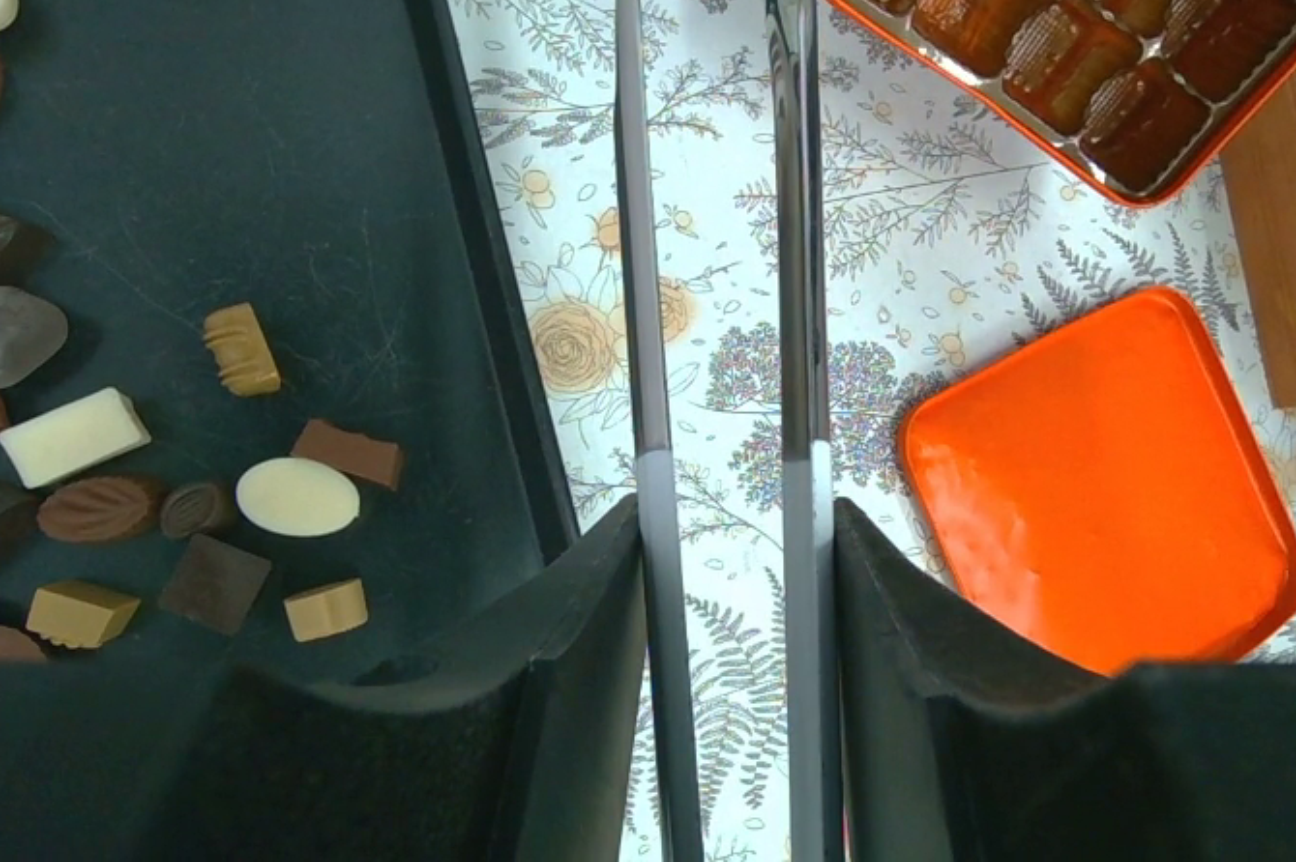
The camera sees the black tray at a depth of 31.7cm.
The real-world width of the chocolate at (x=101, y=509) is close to 2.2cm.
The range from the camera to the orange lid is 40.7cm.
